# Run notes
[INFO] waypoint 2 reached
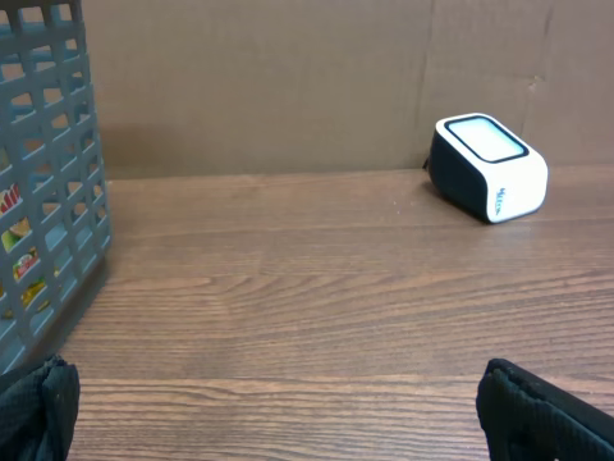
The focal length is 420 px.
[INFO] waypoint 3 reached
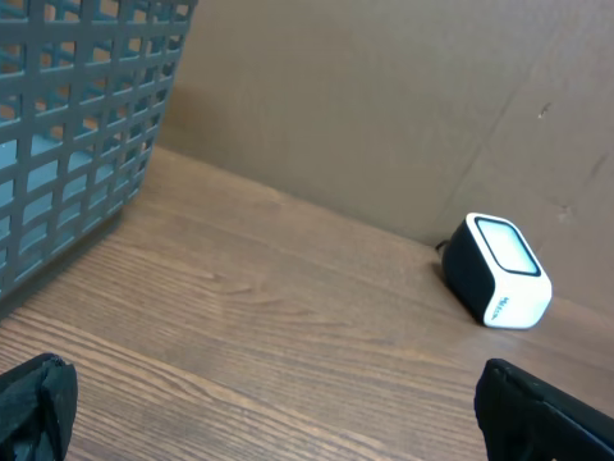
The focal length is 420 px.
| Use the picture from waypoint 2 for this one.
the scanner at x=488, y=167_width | 14.7cm. |
